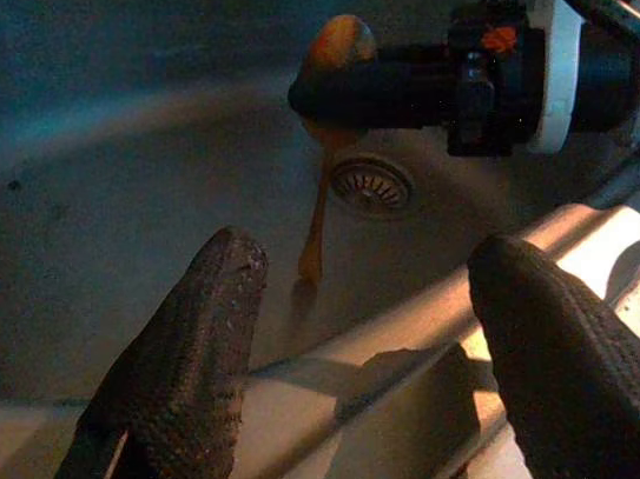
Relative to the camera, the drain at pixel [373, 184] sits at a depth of 441 millimeters.
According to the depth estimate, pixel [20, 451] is 82 millimeters from the camera.
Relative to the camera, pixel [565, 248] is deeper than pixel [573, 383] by 75 millimeters.
